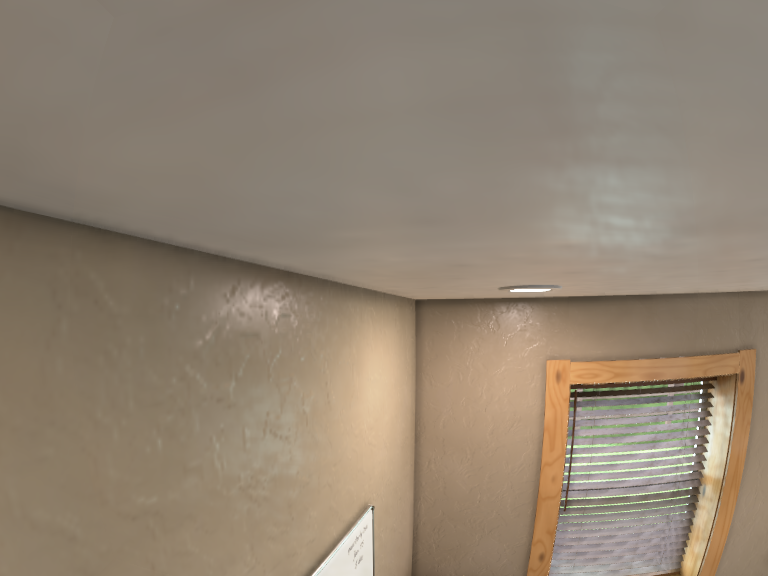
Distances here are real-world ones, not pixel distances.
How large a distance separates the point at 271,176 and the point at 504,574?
1954 millimetres

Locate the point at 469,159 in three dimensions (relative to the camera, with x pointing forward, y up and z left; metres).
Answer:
(0.200, 0.068, -0.045)

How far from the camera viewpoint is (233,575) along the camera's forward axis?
1.507 ft

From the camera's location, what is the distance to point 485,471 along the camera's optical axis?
153.4 centimetres

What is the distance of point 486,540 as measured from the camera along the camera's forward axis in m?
1.50

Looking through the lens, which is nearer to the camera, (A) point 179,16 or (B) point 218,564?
(A) point 179,16

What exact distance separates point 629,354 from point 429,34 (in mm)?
1668

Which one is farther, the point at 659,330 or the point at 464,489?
the point at 464,489

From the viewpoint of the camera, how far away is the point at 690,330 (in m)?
1.32

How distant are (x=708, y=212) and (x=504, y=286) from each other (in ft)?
2.51

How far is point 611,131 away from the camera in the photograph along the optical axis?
6.01 inches

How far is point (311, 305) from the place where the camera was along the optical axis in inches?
30.26

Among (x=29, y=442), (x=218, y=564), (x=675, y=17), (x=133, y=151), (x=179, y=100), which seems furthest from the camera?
(x=218, y=564)

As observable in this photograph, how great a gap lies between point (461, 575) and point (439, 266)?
5.440 feet

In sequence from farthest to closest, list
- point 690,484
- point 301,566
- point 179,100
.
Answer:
point 690,484
point 301,566
point 179,100

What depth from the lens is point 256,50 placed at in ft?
0.35

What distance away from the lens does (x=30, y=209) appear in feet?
0.77

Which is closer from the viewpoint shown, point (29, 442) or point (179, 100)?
point (179, 100)

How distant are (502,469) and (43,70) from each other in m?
1.77

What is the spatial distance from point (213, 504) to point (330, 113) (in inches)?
20.26

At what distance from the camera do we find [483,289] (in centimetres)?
112.1

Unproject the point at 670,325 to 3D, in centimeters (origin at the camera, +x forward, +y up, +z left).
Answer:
(135.6, -15.5, -118.5)

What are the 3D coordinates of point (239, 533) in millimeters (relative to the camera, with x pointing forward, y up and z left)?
(493, -367, 216)
